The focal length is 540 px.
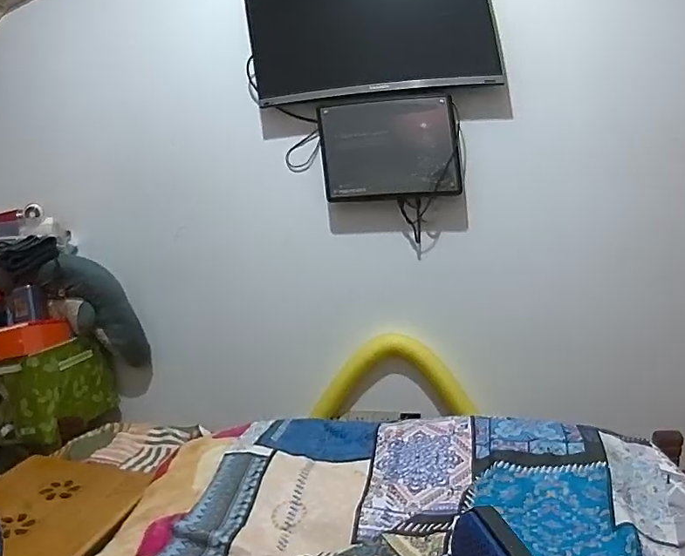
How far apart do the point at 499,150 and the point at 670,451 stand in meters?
0.957

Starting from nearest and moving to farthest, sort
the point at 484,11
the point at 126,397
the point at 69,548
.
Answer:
the point at 69,548
the point at 484,11
the point at 126,397

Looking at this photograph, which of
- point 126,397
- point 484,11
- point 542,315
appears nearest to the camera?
point 484,11

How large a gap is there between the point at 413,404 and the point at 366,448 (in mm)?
816

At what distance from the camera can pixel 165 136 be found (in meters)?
1.718

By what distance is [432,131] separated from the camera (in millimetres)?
1485

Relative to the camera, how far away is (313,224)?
1.667 m

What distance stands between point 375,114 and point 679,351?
1.190 m

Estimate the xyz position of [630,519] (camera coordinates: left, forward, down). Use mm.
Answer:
(-399, 589, 290)

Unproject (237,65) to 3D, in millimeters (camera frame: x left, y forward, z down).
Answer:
(306, 1641, -699)

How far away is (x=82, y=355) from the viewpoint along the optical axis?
164.7 cm

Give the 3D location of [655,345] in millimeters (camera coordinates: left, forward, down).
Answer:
(-1013, 1506, 165)

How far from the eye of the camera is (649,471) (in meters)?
0.731

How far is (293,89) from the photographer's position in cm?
154.7

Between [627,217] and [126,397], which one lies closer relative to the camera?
[627,217]

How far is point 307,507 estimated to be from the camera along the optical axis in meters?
0.747

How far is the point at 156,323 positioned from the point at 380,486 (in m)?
1.283

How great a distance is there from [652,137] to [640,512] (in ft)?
4.029

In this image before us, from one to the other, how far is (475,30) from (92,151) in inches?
53.44

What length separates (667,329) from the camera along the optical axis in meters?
1.492

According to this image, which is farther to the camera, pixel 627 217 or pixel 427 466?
pixel 627 217

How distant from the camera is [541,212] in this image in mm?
1532

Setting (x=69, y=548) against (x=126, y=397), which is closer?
(x=69, y=548)
